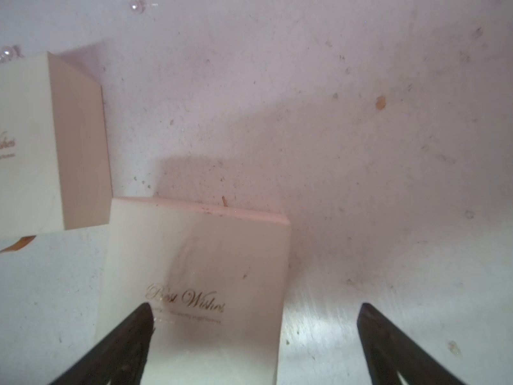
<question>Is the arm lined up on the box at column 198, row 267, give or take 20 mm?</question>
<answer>no</answer>
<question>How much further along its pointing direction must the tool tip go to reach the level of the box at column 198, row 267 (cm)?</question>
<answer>Around 1.4 cm to go.</answer>
